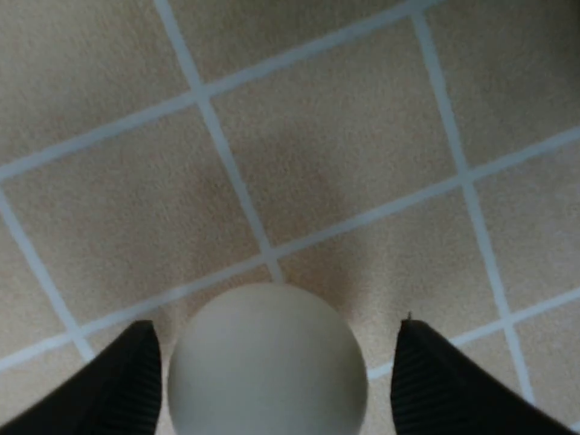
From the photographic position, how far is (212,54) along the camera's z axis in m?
0.109

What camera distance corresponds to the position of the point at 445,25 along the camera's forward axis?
11.3 centimetres

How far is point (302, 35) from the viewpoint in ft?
0.361

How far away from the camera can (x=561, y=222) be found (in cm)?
12.8

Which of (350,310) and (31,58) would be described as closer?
(31,58)

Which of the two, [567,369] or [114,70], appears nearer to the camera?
[114,70]

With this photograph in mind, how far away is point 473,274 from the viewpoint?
12.9 centimetres

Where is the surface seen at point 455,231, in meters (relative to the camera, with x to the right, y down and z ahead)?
(0.037, 0.003, 0.125)

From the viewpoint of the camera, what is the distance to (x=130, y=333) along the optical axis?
0.104m

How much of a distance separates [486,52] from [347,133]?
1.29 inches

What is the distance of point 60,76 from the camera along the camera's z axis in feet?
0.347

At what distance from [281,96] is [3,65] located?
0.054 meters

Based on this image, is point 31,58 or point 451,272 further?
point 451,272

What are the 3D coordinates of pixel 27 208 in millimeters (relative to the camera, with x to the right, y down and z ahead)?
(-54, -2, 111)

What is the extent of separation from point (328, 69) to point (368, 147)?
0.018 meters

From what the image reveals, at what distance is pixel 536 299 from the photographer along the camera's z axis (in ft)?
0.435

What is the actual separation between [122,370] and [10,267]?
42 mm

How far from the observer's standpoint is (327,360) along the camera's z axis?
9.2cm

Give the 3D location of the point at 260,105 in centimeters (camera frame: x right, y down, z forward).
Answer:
(-0.6, -2.3, 11.2)

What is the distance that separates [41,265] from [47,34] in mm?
47

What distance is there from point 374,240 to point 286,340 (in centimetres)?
4.1
